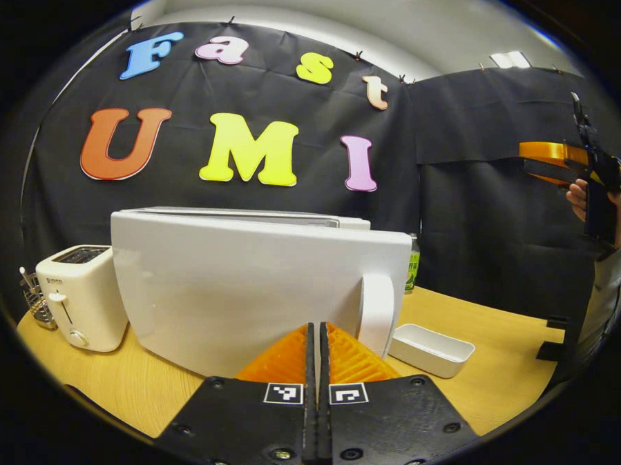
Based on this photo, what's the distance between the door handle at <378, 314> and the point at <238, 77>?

0.935 m

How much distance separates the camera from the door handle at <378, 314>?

0.127 m

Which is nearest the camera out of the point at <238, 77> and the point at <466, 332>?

The point at <466, 332>

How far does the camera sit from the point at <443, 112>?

0.874 m

